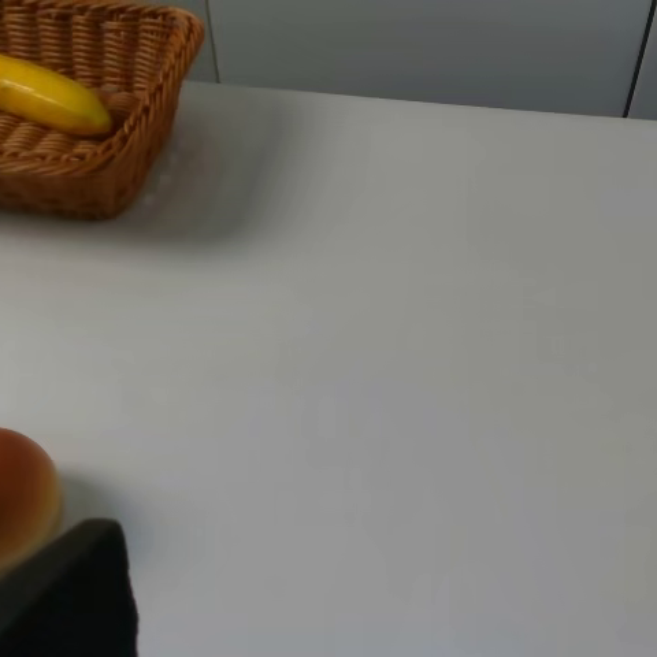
Q1. How far must I push the gripper forward so the fingertips line up with the basket at pixel <114, 152>?
A: 10.3 cm B: 39.5 cm C: 5.3 cm D: 20.2 cm
A1. B

Q2. From the tips of the fingers, how far is it to the red-orange fruit at pixel <13, 501>?
A: 15.8 cm B: 28.9 cm C: 8.7 cm D: 4.7 cm
A2. B

Q3. I need to center on the basket at pixel <114, 152>. Shift left or right?
A: right B: left
A3. B

